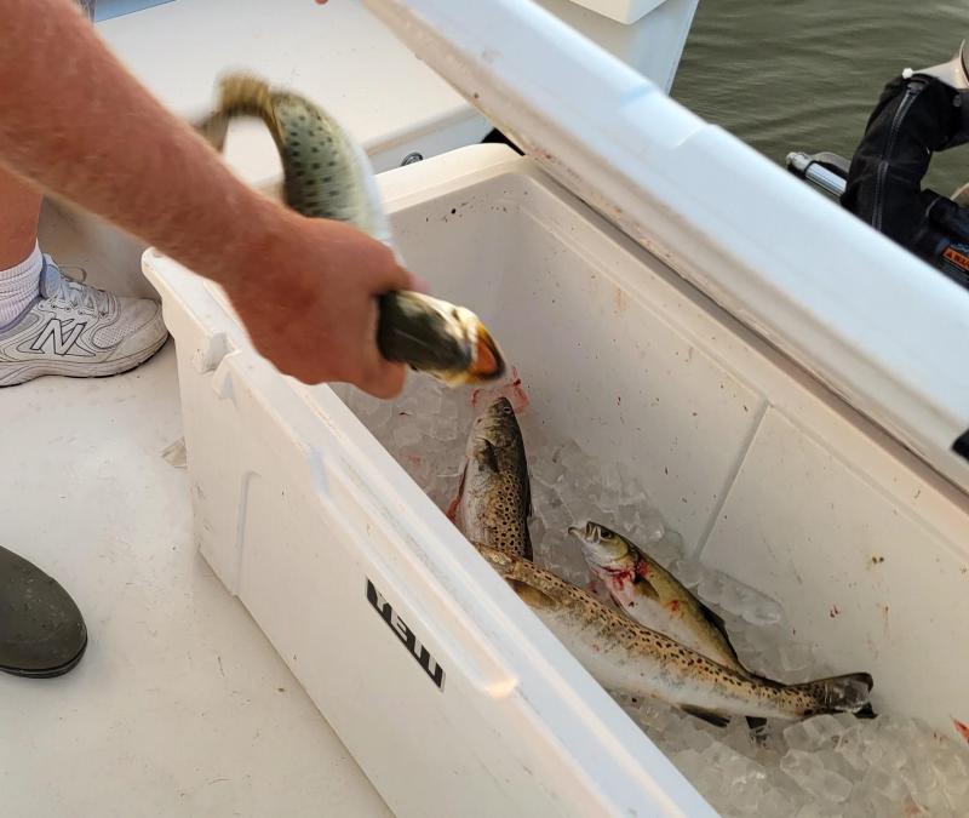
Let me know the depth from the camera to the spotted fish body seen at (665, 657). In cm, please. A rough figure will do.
120 cm
